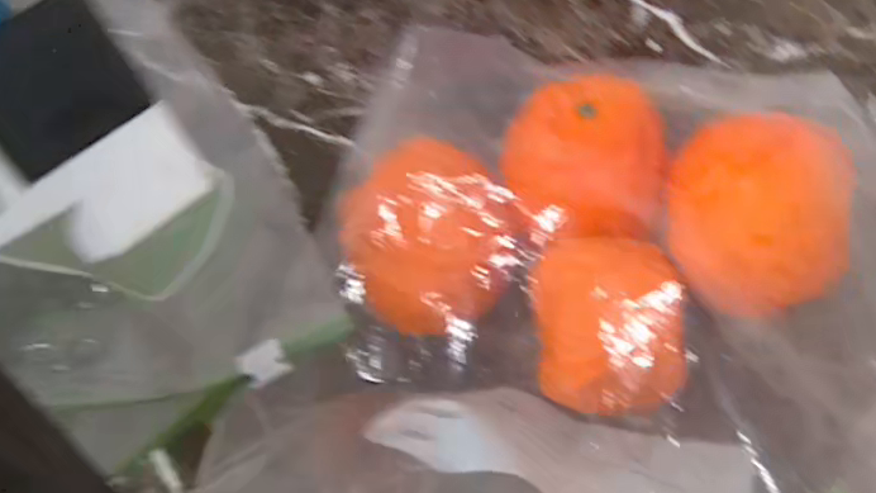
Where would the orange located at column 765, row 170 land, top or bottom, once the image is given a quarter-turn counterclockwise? top
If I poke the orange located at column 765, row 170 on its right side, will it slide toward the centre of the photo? yes
